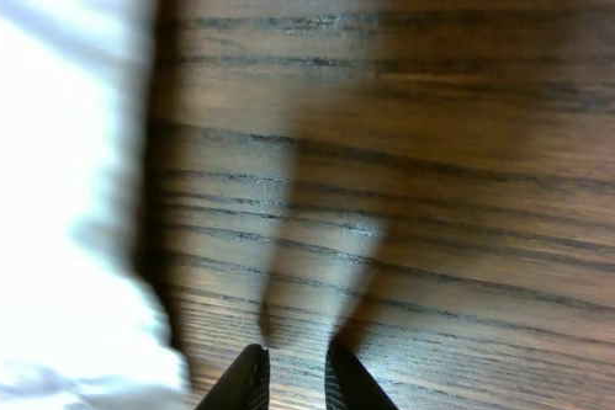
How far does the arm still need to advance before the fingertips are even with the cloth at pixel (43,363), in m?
around 0.024 meters
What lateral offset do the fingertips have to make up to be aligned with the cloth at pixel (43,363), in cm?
8.1 centimeters to the left
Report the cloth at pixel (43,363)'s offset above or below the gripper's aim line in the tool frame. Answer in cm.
2.4 centimeters down
